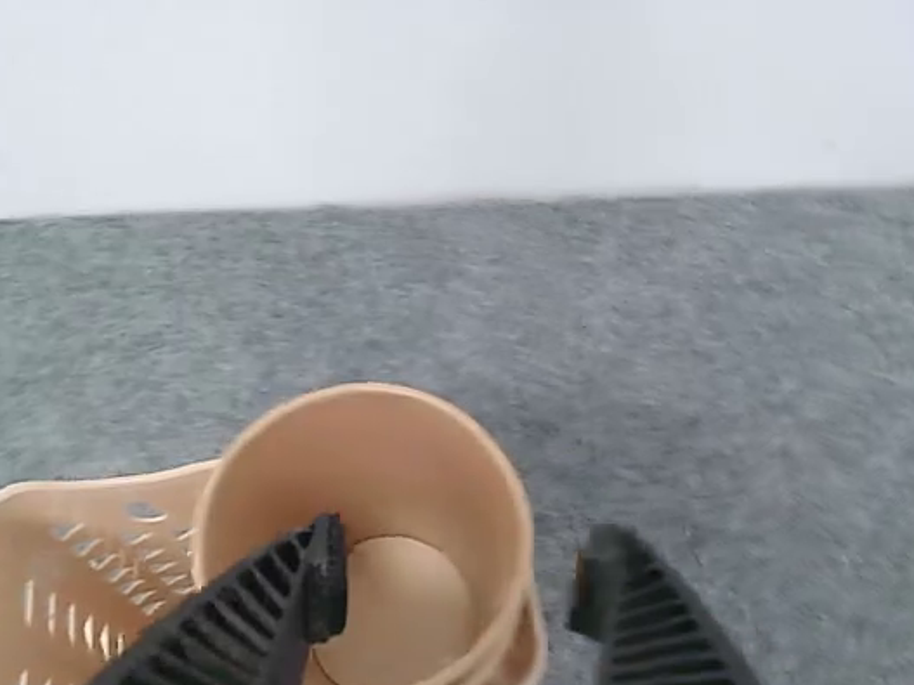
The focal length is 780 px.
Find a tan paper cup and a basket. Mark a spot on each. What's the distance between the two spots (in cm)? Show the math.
Tan paper cup: at (427, 495), depth ≈ 22.9 cm
Basket: at (70, 564), depth ≈ 24.5 cm
Offset across the image ≈ 11.4 cm
Depth offset = 24.5 - 22.9 = 1.6 cm
Straight-line distance = √(offset across the image² + depth offset²) = √(11.4² + 1.6²) = 11.5 cm
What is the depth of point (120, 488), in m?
0.225
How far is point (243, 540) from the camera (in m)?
0.196
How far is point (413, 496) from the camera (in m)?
0.231
